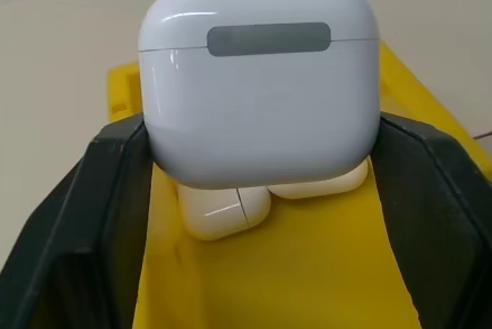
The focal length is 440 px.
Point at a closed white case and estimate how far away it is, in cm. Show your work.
Position in the image: (260, 94)
Edges: (141, 88), (379, 77)
Apparent size = √((379 − 141)² + (88 − 77)²) = 238 px
Physical size ≈ 4.7 cm
Distance from the camera = focal length × physical size ÷ apparent size = 440 × 4.7 ÷ 238 = 8.7 cm
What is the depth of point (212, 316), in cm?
17.8
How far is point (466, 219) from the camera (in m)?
0.062
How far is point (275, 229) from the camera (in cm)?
20.0
